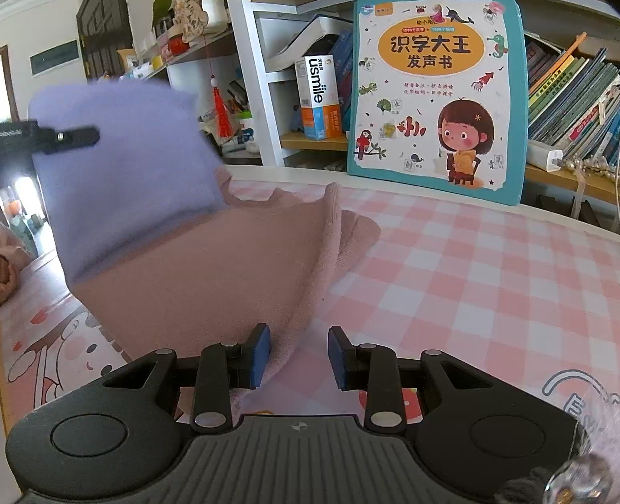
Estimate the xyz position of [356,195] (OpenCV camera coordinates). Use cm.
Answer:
(5.6, -6.8, 35.3)

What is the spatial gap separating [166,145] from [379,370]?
0.822 ft

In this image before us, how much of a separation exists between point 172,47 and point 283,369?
81.9 centimetres

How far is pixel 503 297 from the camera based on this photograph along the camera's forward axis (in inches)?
6.90

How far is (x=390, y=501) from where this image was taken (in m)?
0.034

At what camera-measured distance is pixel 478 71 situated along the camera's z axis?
10.46 inches

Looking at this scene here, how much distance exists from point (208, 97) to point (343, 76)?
0.546 metres

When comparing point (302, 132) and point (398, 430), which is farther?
point (302, 132)

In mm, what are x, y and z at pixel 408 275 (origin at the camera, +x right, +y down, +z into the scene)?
(73, 17, 214)

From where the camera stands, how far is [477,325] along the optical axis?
0.161 m

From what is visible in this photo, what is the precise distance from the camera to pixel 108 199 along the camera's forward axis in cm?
20.2

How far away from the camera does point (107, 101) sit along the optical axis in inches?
7.50

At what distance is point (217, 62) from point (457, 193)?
0.838 meters

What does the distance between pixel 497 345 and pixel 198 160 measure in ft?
0.924

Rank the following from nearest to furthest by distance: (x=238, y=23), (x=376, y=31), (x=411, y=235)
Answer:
(x=411, y=235) < (x=376, y=31) < (x=238, y=23)

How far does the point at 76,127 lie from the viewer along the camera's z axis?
6.79 inches

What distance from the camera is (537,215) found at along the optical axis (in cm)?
25.9

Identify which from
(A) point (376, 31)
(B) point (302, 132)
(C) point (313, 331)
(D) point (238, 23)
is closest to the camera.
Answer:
(C) point (313, 331)

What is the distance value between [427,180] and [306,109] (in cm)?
23.4

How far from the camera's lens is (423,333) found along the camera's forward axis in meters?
0.166

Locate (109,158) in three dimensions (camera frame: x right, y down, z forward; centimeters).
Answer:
(-16.4, -7.9, 19.8)

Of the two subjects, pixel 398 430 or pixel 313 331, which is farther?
pixel 313 331

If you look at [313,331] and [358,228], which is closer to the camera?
[313,331]
